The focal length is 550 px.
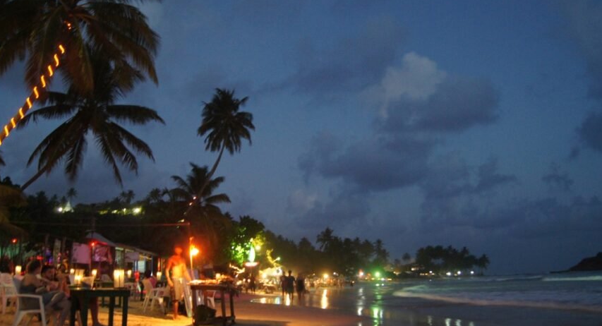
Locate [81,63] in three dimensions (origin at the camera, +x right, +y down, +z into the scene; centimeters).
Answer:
(-543, -245, 1360)

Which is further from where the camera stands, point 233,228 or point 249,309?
point 233,228

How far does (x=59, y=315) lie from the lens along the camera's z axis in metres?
7.53

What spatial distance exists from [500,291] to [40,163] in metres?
28.8

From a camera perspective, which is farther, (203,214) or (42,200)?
(203,214)

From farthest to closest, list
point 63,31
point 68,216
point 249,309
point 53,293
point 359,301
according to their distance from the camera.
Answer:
point 68,216 > point 359,301 > point 249,309 > point 63,31 > point 53,293

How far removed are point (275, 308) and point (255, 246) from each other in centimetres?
3013

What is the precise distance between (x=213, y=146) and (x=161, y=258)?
8.69 meters

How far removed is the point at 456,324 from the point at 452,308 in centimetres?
743

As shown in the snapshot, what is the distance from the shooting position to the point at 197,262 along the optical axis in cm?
3799

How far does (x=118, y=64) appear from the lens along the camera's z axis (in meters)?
14.6

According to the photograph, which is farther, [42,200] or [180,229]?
[180,229]

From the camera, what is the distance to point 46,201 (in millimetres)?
30921

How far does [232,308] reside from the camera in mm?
10588

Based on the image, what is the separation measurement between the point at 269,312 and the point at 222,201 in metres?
24.0

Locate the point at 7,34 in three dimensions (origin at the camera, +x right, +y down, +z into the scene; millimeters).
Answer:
(-7301, -3201, 13646)

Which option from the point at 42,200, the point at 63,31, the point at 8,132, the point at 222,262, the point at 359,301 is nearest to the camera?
the point at 8,132

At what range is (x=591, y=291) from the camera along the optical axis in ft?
103

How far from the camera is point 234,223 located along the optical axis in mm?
47006

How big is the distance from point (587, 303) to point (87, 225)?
22.2 meters

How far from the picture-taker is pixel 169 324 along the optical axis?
33.4ft

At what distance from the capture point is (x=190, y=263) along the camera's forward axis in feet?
48.6

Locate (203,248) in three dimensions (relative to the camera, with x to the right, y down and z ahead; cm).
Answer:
(-672, 591, 3807)
